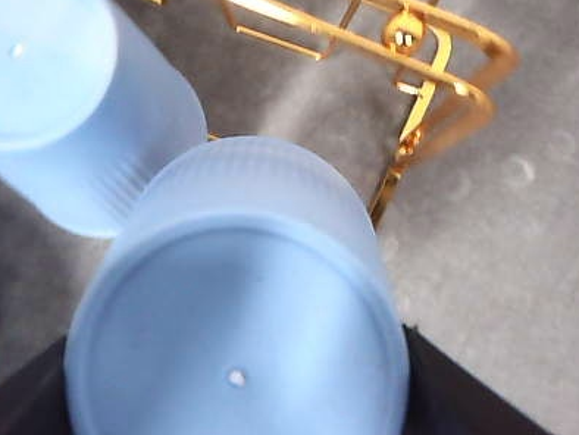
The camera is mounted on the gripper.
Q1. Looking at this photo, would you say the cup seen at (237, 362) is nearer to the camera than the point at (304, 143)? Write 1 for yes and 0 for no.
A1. 1

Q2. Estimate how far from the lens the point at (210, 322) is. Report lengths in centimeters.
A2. Maybe 10.5 cm.

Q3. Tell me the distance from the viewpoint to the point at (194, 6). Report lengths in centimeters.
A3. Depth: 31.2 cm.

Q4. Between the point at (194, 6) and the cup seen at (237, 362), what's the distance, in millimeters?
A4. It comes to 243 mm.

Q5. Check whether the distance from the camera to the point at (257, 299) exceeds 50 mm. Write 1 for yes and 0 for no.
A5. 1

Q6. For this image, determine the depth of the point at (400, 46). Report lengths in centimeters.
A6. Somewhere near 14.2 cm.

